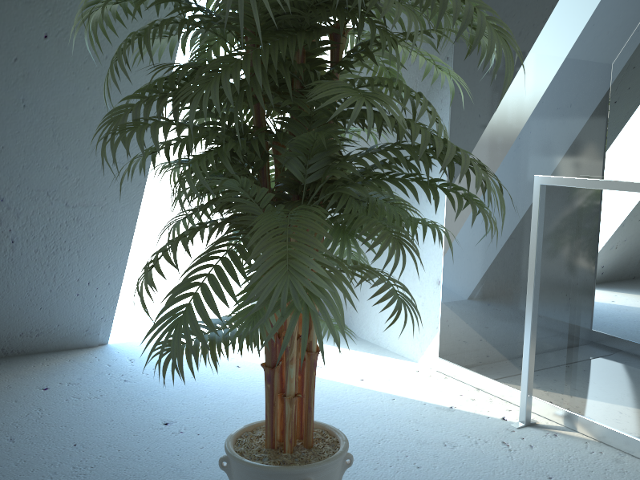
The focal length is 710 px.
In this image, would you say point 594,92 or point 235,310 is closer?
point 235,310

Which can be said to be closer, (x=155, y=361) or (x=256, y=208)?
(x=256, y=208)

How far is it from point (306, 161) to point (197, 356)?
1.49 feet

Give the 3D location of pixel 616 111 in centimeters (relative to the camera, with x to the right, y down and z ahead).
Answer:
(93, -40, 219)

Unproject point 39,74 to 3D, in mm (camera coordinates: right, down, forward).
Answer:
(-863, -511, 2234)

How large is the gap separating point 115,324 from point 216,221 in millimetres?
2100

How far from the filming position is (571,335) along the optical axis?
7.83ft

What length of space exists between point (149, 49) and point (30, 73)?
40.2 inches

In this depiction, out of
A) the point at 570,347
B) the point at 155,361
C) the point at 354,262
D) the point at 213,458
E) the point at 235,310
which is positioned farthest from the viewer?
the point at 155,361

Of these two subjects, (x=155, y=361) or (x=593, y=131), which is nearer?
(x=593, y=131)

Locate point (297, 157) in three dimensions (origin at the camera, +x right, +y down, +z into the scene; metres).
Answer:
(-0.04, -0.17, 1.45)

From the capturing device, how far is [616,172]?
7.22 feet

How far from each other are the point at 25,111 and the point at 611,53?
1865mm

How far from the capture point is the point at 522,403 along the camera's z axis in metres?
2.42

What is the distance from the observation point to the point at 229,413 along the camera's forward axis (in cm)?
250

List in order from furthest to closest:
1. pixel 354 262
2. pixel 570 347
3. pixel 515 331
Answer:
pixel 515 331
pixel 570 347
pixel 354 262

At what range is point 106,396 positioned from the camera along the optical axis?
8.66 feet

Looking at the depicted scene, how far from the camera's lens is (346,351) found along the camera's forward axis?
10.7 ft

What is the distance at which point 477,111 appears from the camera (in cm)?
272

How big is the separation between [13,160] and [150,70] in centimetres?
55

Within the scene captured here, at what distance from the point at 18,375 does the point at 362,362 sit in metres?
1.39

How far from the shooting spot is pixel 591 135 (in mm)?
2276

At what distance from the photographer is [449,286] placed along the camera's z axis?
291 centimetres
